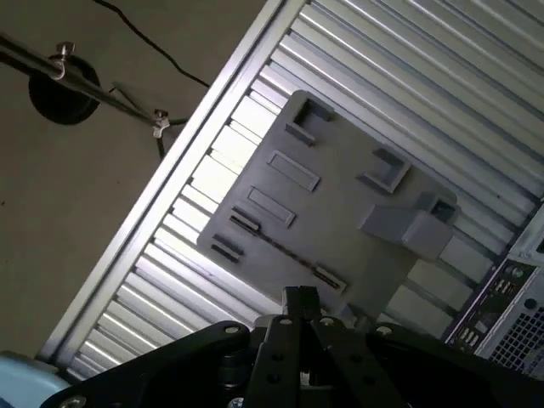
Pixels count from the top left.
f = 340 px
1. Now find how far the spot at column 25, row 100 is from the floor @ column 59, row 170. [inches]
~10.3 inches
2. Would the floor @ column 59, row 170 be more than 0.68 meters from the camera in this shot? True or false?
true
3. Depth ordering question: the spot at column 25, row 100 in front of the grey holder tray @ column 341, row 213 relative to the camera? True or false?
false
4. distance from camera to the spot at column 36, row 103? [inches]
~43.6 inches
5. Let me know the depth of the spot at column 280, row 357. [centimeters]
~9.5 centimeters
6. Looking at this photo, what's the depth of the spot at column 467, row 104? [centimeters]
~36.8 centimeters
